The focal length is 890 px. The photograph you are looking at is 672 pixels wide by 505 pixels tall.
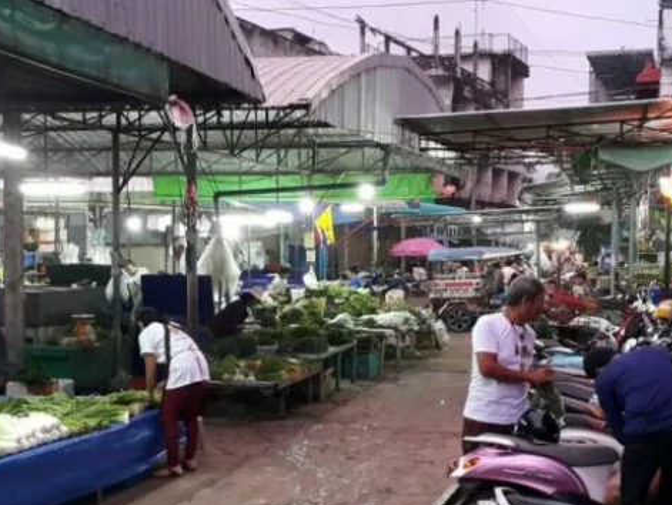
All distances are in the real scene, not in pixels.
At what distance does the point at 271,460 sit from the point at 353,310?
873 centimetres

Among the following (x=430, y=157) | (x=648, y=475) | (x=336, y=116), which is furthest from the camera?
(x=430, y=157)

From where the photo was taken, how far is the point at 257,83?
41.2ft

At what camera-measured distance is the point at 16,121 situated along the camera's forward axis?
12.2 metres

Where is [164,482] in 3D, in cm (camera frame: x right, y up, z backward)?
(-163, -219, -837)

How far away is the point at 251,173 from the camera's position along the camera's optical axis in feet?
74.5

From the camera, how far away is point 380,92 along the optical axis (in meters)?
21.4

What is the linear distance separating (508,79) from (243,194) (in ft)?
117

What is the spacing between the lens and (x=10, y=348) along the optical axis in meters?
11.7

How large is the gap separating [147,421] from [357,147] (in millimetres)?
12526

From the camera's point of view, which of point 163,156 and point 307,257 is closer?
point 163,156

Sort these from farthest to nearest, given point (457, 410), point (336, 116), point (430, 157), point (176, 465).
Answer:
point (430, 157)
point (336, 116)
point (457, 410)
point (176, 465)

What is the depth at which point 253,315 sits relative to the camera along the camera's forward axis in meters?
16.6

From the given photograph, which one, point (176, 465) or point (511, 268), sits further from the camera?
point (511, 268)

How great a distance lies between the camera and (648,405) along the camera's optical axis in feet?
16.3

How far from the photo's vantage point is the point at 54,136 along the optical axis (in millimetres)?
20736

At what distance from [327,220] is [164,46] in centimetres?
1316

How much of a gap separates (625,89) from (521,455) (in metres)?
40.0

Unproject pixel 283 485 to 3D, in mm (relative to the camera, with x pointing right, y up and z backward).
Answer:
(-498, -2200, -8272)

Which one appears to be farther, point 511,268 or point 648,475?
point 511,268

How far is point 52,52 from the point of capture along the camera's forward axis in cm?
738

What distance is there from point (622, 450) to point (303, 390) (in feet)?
26.3

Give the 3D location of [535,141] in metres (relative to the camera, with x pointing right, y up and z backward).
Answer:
(3.41, 1.88, -15.17)
